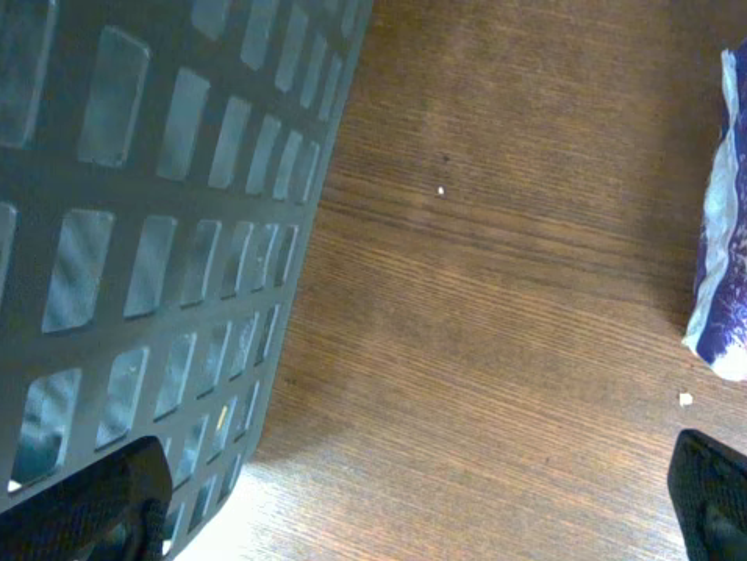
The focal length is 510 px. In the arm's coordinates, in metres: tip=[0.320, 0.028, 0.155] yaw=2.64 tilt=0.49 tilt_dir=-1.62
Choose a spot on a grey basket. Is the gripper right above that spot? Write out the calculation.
Grey basket: pixel (132, 116)
Spot straight below the gripper: (496, 343)
Offset right in the picture ≈ -0.067 m
Offset up in the picture ≈ 0.070 m
Picture right, in the arm's axes = (cos(yaw), sin(yaw)) = (cos(2.64), sin(2.64)) = (-0.877, 0.481)
Picture up, in the arm's axes = (-sin(yaw), cos(yaw)) = (-0.481, -0.877)
Move = offset right · picture right + offset up · picture up = -0.067 · (-0.877, 0.481) + 0.070 · (-0.481, -0.877) = (0.025, -0.094) m
Target = tip + move = (0.320, 0.028) + (0.025, -0.094) = (0.345, -0.066) m
Distance to move = √(0.025² + (-0.094)²) = 0.097 m
Lined up (within 0.02 m)? 0.097 ≥ 0.02, so no
